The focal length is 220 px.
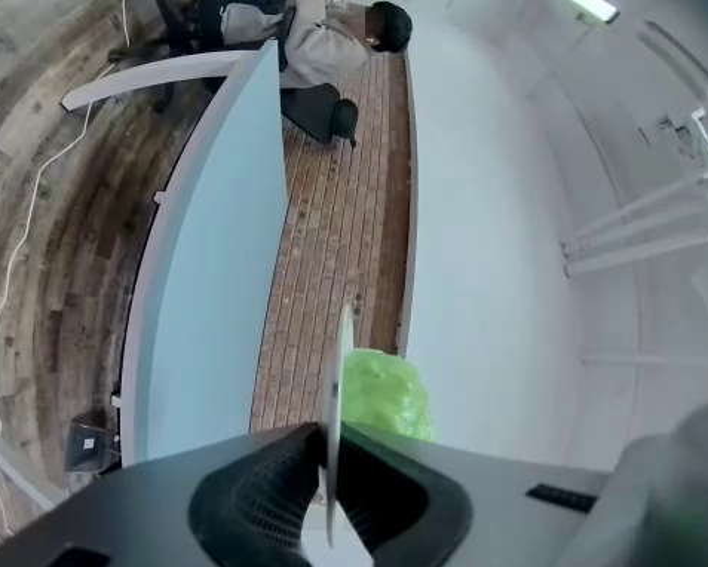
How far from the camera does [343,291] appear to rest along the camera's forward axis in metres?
1.097

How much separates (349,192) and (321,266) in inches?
18.46

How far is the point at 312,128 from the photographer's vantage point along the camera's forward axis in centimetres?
98.9

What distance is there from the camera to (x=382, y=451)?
70mm

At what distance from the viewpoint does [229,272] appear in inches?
18.06

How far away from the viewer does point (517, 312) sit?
3.924ft

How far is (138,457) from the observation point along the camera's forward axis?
0.512 feet

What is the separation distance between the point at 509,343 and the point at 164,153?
86.09 inches

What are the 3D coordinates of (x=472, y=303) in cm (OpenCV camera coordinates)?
(61.9, 9.1, 111.7)

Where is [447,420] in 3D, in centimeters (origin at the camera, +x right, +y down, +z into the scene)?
(48.3, 65.9, 95.5)

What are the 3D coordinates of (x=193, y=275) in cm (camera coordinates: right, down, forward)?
(-24.9, -2.0, 30.1)

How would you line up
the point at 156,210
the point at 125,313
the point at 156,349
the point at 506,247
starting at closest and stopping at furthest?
the point at 156,349, the point at 125,313, the point at 156,210, the point at 506,247

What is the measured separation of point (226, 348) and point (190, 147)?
0.444 metres

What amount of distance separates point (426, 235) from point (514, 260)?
25.16 inches

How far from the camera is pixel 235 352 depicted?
57.0 cm

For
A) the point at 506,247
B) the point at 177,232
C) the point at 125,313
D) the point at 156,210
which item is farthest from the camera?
the point at 506,247

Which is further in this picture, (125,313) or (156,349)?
(125,313)

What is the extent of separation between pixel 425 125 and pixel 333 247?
41.65 inches

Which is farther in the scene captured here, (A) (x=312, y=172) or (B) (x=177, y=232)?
(A) (x=312, y=172)

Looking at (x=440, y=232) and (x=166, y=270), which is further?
(x=440, y=232)

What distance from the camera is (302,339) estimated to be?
0.993 m

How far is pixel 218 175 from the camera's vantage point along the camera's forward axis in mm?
332

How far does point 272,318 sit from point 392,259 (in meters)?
0.687
